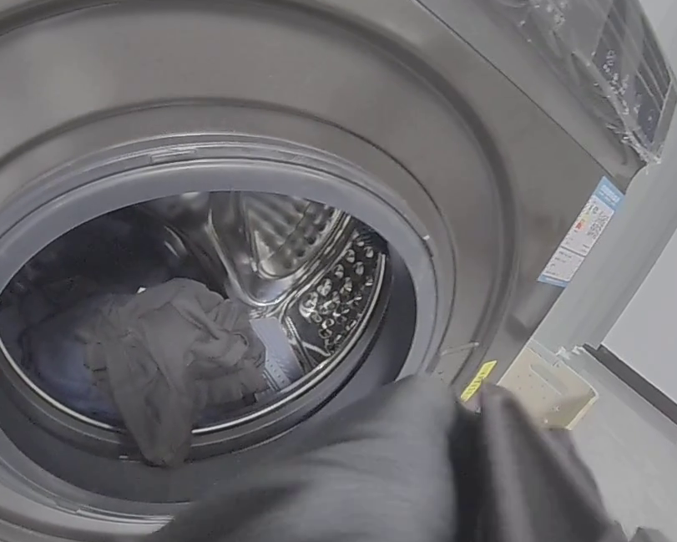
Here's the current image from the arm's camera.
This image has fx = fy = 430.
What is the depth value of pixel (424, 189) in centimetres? 26.2 centimetres
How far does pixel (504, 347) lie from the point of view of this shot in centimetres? 41.0 centimetres
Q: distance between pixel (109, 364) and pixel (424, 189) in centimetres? 31.3 centimetres
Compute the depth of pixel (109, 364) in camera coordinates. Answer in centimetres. 38.3 centimetres
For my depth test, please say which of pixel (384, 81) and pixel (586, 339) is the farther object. pixel (586, 339)
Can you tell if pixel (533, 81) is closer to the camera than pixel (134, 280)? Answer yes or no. yes
